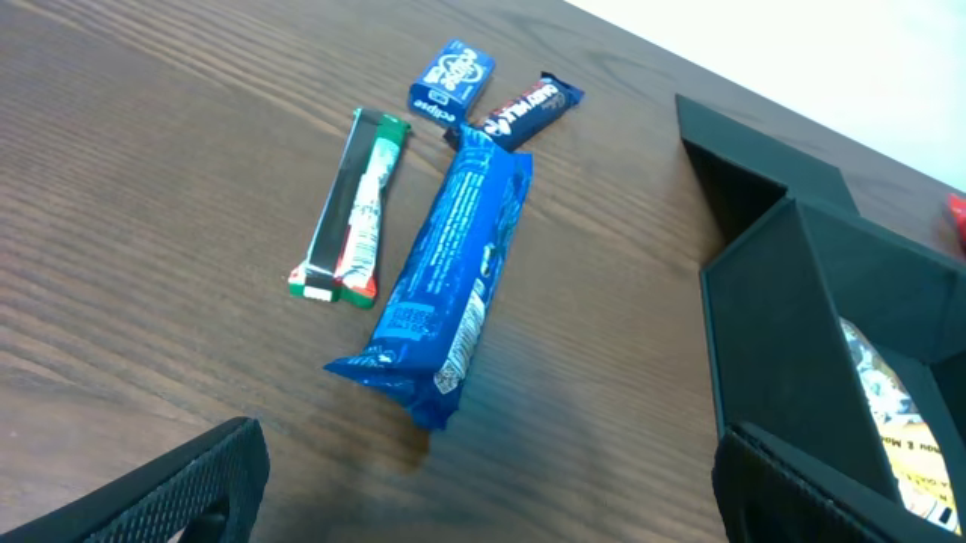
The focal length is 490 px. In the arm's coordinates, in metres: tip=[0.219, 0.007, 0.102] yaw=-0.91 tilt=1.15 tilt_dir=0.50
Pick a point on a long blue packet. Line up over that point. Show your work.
Long blue packet: pixel (444, 279)
Going straight down, the gripper lands: below the image
Error right in the image: about 0.007 m
Error up in the image: about 0.092 m
Image right, in the arm's axes = (cos(yaw), sin(yaw)) = (cos(-0.91), sin(-0.91)) = (0.614, -0.790)
Image up, in the arm's axes = (-sin(yaw), cos(yaw)) = (0.790, 0.614)
Move = error right * image right + error up * image up = 0.007 * (0.614, -0.790) + 0.092 * (0.790, 0.614) = (0.077, 0.051) m
Goal = tip + move = (0.219, 0.007) + (0.077, 0.051) = (0.296, 0.058) m
Distance to move = sqrt(0.077^2 + 0.051^2) = 0.092 m
Lined up before moving (within 0.02 m)? 0.092 >= 0.02, so no
